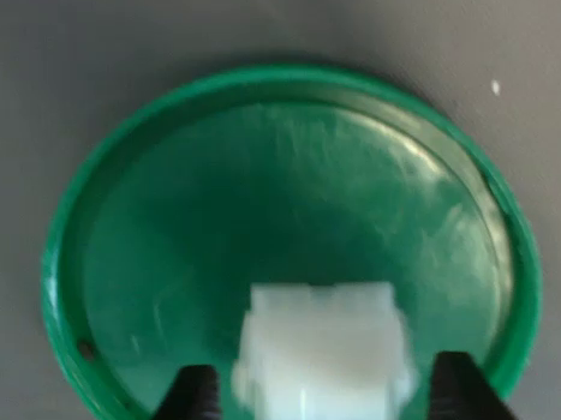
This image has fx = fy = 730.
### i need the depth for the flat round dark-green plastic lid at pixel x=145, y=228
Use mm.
approximately 126 mm

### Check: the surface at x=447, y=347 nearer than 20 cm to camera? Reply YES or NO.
YES

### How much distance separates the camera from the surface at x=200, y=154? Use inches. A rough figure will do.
approximately 5 in

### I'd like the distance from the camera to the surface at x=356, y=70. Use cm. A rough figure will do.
approximately 12 cm

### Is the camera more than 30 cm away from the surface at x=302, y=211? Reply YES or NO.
NO

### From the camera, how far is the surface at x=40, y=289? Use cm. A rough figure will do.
approximately 13 cm

